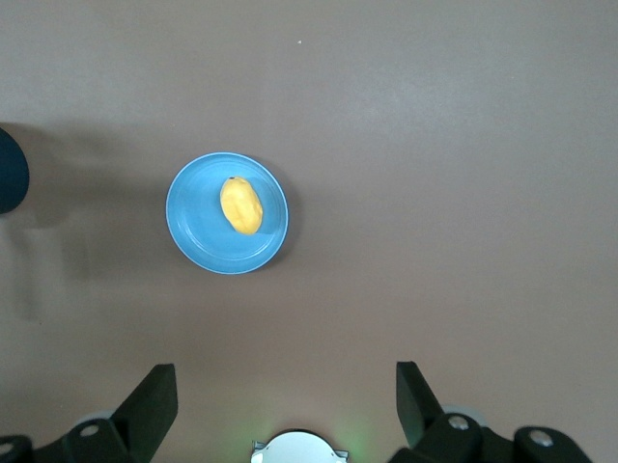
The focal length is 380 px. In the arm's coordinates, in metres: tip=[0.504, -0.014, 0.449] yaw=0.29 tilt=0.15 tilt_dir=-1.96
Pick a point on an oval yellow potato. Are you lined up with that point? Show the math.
Oval yellow potato: at (241, 204)
Where the gripper would land: (327, 206)
Error right in the picture ≈ -0.122 m
Error up in the picture ≈ 0.012 m
Picture right, in the arm's axes = (cos(yaw), sin(yaw)) = (cos(0.29), sin(0.29)) = (0.958, 0.286)
Picture up, in the arm's axes = (-sin(yaw), cos(yaw)) = (-0.286, 0.958)
Move = error right · picture right + error up · picture up = -0.122 · (0.958, 0.286) + 0.012 · (-0.286, 0.958) = (-0.120, -0.023) m
New position = tip + move = (0.504, -0.014) + (-0.120, -0.023) = (0.384, -0.037) m
Distance to move = √((-0.120)² + (-0.023)²) = 0.122 m
Lined up (within 0.02 m)? 0.122 ≥ 0.02, so no
